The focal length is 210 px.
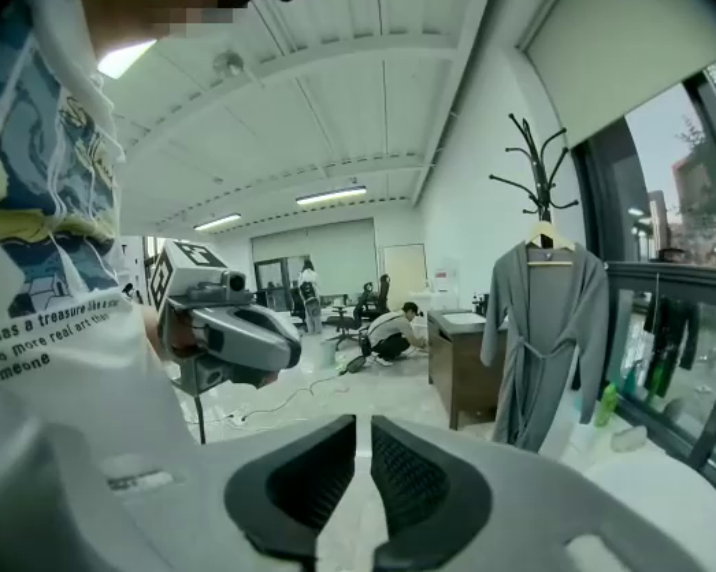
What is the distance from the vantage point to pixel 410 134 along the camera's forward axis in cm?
232.6

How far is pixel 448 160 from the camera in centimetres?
223.3

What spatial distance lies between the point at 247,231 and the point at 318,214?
186.6 cm

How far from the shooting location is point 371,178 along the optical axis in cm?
348.3

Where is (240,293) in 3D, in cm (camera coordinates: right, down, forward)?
(-13.5, 0.6, 21.9)

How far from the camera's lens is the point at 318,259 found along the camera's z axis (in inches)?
188.57

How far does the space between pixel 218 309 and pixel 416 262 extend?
168.85 inches

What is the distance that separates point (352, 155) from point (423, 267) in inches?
98.84

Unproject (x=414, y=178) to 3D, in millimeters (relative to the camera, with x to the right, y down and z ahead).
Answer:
(1011, -1996, 3559)

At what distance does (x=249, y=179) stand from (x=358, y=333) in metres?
3.100

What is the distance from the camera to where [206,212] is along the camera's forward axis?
11.217 ft

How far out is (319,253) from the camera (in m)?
4.780

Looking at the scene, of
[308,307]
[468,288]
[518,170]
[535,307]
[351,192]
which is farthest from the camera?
[308,307]

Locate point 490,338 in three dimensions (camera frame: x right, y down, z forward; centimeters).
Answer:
(59.7, 22.6, 80.5)

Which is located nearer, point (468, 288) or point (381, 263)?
point (468, 288)

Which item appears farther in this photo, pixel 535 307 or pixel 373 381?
pixel 373 381

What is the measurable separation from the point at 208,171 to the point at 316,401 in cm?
330.5

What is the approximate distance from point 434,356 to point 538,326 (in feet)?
3.680

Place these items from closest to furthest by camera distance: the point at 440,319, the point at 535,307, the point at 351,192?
the point at 535,307
the point at 440,319
the point at 351,192

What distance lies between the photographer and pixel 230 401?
168.1cm

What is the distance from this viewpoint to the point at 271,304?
16.303ft

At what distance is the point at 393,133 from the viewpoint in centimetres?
230.6

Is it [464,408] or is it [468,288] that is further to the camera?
[468,288]
